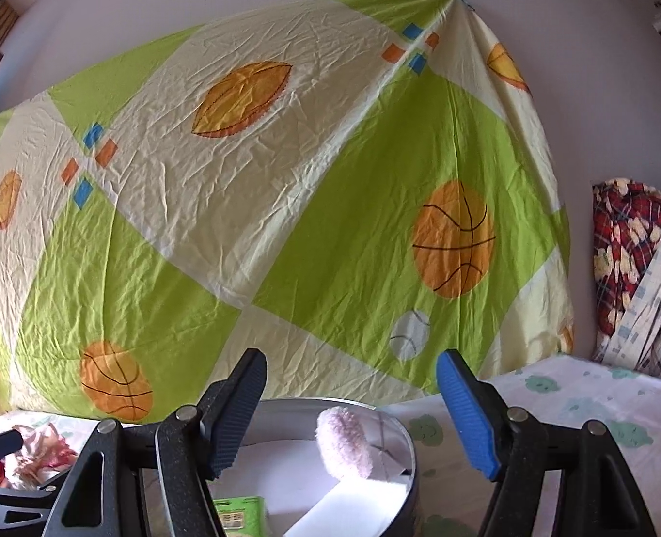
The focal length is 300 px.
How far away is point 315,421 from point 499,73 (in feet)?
2.077

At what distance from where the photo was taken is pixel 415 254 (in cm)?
39.4

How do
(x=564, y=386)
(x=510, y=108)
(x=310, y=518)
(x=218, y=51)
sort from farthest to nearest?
(x=510, y=108) > (x=218, y=51) > (x=564, y=386) > (x=310, y=518)

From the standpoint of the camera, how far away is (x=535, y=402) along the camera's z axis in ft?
0.924

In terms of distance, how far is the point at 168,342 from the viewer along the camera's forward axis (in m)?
0.356

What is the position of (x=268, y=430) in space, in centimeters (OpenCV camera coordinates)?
(-7.8, 19.4, 31.7)

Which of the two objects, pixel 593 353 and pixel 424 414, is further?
pixel 593 353

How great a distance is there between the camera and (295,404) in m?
0.316

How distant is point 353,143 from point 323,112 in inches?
2.53

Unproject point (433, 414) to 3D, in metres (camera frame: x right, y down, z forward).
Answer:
(0.131, 0.190, 0.336)

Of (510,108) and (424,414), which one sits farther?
(510,108)

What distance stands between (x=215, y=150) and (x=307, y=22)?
0.910 ft

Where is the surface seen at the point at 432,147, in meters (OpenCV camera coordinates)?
(0.148, -0.180, 0.396)

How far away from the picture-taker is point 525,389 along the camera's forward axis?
0.323 metres

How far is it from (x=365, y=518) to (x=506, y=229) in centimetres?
41.5

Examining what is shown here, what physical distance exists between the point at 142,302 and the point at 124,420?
0.230 metres

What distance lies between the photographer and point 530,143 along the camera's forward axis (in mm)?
380

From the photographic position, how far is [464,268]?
1.294 feet

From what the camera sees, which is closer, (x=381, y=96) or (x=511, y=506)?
(x=511, y=506)

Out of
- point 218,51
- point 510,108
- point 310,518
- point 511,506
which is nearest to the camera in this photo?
point 511,506

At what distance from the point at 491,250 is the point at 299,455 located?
0.377 meters

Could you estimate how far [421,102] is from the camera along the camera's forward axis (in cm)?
39.0

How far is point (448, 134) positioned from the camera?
39.4 centimetres
